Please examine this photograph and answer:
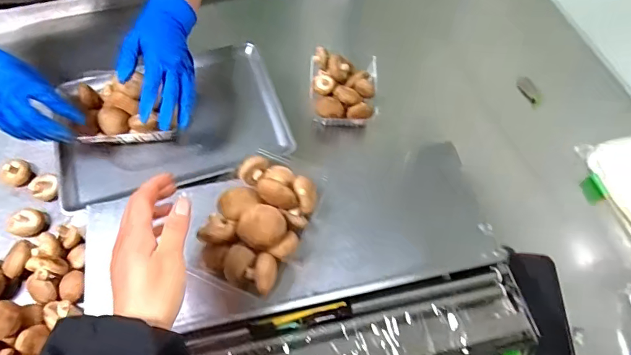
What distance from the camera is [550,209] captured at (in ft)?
3.257

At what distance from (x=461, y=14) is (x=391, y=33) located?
0.170m

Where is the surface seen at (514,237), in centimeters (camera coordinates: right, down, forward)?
(47.5, 14.4, 105.9)

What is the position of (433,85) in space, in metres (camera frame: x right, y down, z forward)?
(0.305, -0.238, 1.146)

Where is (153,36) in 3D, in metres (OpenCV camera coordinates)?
(-0.215, -0.187, 0.586)

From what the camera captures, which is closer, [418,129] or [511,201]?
[511,201]

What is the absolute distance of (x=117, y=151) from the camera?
66.5cm

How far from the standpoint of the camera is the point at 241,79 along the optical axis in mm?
717

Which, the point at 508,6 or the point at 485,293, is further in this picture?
the point at 508,6

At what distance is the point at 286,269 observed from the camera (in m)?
0.511

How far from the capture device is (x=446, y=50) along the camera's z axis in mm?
1112

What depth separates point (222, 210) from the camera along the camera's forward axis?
0.494 m

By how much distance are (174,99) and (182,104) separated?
1.3 cm

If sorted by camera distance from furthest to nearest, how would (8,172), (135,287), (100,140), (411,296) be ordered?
(8,172)
(100,140)
(411,296)
(135,287)

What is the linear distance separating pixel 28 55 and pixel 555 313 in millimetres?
1050

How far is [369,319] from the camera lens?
49.6cm

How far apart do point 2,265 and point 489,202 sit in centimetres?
100.3

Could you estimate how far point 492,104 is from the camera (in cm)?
107.5

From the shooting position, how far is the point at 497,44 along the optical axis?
1043 mm

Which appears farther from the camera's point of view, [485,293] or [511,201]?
[511,201]

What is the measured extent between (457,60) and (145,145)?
2.579 feet

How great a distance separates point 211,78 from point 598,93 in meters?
0.765

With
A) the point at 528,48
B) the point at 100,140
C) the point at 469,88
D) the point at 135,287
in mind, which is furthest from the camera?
the point at 469,88
